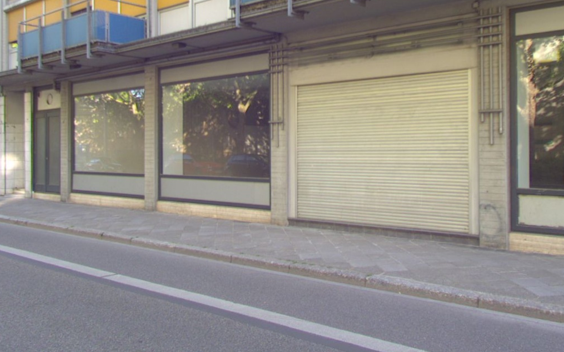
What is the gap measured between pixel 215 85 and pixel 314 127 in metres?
3.73

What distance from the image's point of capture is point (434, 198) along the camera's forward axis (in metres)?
8.74

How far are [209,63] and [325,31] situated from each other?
3109 millimetres

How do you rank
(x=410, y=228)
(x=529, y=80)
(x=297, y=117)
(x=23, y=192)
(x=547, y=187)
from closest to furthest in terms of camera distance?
(x=547, y=187) → (x=529, y=80) → (x=410, y=228) → (x=297, y=117) → (x=23, y=192)

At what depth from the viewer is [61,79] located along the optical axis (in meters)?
15.5

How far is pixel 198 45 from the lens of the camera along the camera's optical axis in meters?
11.3

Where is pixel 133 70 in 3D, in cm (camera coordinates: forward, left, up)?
(1345, 368, 254)

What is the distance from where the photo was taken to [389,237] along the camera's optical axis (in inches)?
359

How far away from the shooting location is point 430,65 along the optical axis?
8.65 meters

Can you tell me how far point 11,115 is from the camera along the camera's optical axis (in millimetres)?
18205

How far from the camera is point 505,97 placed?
7861 millimetres

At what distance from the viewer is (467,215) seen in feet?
27.6

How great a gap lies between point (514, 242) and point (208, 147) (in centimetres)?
1322

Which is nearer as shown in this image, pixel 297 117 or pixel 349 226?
pixel 349 226

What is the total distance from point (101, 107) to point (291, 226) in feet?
28.0

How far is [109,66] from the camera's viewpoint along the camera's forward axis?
46.0 ft

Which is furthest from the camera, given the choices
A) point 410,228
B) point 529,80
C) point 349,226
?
point 349,226

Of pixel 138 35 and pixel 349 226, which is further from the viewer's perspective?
pixel 138 35

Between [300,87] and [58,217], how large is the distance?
6.57m

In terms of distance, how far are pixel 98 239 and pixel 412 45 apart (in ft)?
21.4

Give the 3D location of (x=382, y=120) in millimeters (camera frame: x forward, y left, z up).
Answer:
(9266, -1665, 900)

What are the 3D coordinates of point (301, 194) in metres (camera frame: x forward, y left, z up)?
(10.33, -0.35, -0.32)

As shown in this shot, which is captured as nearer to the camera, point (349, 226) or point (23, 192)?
point (349, 226)
